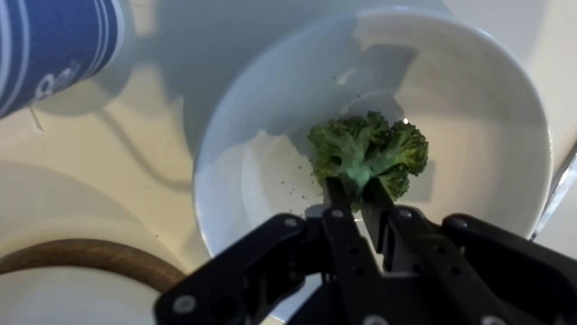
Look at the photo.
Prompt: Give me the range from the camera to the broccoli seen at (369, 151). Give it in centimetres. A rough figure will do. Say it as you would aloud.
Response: Eighteen centimetres.

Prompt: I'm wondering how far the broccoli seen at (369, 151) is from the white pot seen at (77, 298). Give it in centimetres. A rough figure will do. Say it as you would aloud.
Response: Seventeen centimetres.

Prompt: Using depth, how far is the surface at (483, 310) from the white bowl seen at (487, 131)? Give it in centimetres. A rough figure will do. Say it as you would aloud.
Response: Fourteen centimetres.

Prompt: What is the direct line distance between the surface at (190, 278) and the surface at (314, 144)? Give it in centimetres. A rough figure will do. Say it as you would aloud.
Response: Eleven centimetres.

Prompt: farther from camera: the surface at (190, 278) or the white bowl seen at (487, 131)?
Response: The white bowl seen at (487, 131).

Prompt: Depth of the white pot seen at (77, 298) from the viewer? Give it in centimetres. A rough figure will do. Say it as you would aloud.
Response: Eighteen centimetres.

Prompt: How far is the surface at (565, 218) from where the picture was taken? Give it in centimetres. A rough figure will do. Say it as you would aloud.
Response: Twenty-four centimetres.

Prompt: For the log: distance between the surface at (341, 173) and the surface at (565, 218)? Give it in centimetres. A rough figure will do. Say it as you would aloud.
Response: Nineteen centimetres.

